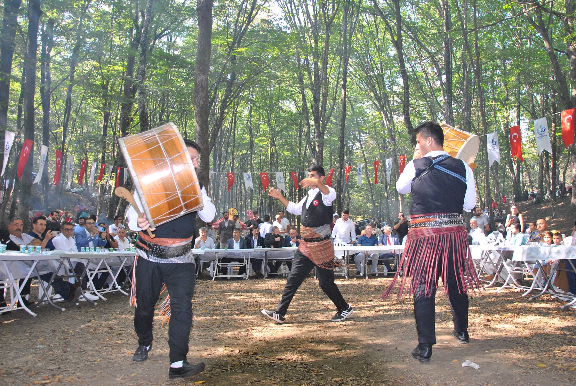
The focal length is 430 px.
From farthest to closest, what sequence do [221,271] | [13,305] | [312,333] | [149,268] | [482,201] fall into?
[482,201], [221,271], [13,305], [312,333], [149,268]

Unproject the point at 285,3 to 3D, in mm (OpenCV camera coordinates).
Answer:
(-105, -8325, 18797)

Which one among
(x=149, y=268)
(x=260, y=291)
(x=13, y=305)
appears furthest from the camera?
(x=260, y=291)

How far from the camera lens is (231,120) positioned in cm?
2759

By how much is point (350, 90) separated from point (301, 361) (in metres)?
27.4

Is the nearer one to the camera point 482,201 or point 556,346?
point 556,346

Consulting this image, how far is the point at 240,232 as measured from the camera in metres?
11.2

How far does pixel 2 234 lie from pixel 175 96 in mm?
12654

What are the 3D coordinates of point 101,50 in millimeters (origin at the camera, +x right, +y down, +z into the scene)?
(-8175, -6256, 18750)

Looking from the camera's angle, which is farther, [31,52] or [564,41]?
[564,41]

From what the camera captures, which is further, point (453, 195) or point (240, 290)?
point (240, 290)

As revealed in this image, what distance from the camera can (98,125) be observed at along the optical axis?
40688 mm

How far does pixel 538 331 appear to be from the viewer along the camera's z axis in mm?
4594

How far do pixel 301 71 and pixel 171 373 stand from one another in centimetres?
1707

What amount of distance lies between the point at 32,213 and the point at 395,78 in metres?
22.2

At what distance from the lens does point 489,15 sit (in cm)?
1611

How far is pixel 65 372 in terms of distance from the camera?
3.56 m

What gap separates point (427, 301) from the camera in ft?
11.9

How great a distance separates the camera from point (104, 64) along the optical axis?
1825 cm

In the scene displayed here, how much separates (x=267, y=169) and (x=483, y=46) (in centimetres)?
2079

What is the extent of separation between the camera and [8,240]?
7.09 m

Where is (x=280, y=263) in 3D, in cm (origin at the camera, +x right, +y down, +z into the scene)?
(-19, 191, 1162)

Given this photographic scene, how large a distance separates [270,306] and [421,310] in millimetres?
3646
